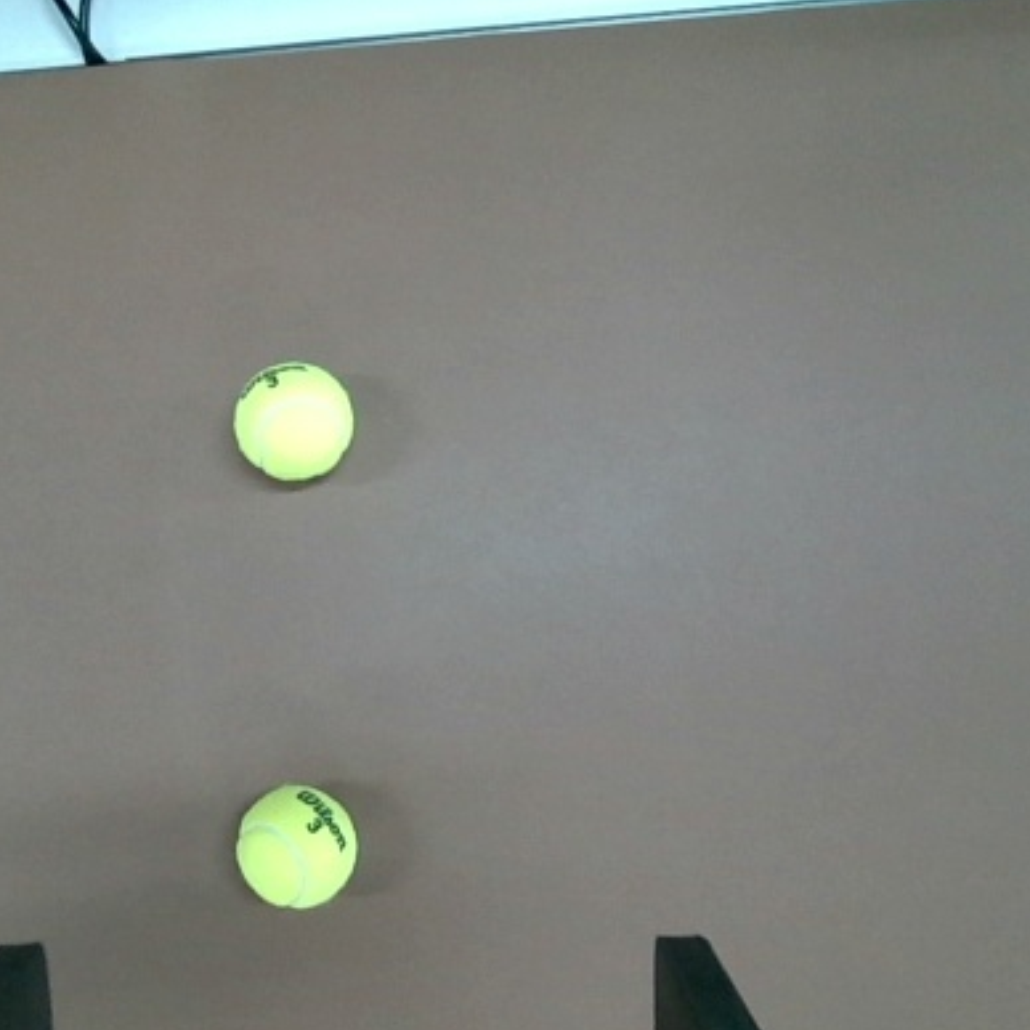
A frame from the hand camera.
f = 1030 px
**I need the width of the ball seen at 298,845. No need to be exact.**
0.07 meters

